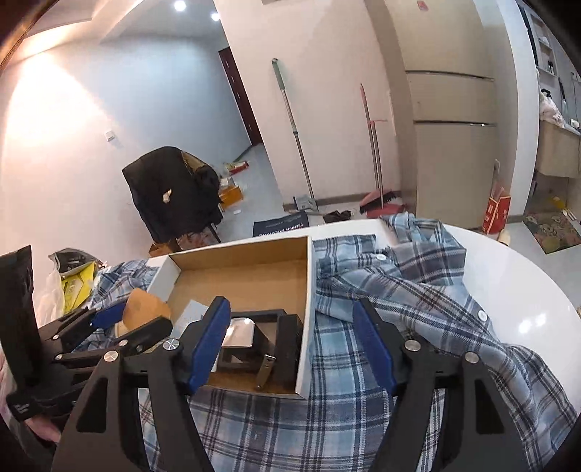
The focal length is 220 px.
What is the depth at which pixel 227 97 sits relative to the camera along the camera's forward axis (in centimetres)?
331.0

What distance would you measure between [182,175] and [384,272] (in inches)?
54.54

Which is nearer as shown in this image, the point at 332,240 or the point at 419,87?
the point at 332,240

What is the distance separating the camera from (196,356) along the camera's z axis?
7.2cm

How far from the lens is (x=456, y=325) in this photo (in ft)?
0.427

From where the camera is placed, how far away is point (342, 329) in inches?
8.45

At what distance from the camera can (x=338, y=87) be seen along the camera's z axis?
1138 mm

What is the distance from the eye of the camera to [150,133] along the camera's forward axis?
1.811m

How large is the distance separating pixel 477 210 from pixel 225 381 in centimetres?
148.4

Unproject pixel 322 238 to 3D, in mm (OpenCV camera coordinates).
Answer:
(50, -6, 337)

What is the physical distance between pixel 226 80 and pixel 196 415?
4.551 meters

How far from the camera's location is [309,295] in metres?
0.206

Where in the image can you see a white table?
[526, 290]

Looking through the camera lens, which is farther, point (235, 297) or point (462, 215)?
point (462, 215)

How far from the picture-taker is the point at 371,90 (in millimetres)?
1099

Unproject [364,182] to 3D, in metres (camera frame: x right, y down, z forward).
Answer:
(0.550, -0.439, 1.532)

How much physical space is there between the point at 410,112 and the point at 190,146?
8.290 feet

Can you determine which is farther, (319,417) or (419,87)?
(419,87)
